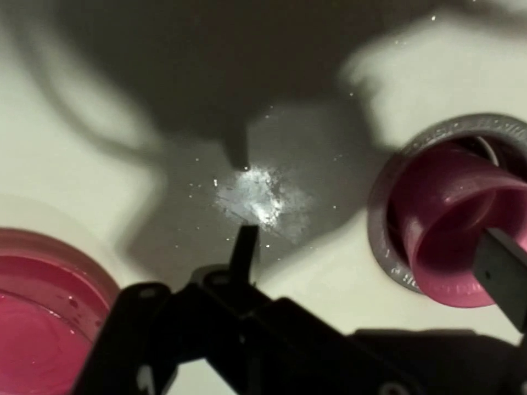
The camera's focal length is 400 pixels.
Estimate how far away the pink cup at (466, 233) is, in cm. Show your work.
Actual size ≈ 7.7 cm
Edges: (431, 298), (503, 169)
Apparent size = √((503 - 431)² + (298 - 169)²) = 148 px
Depth = focal length × actual size / apparent size = 400 × 7.7 / 148 = 20.8 cm
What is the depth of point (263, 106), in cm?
19.2
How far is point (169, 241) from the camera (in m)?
0.215
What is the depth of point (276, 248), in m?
0.222
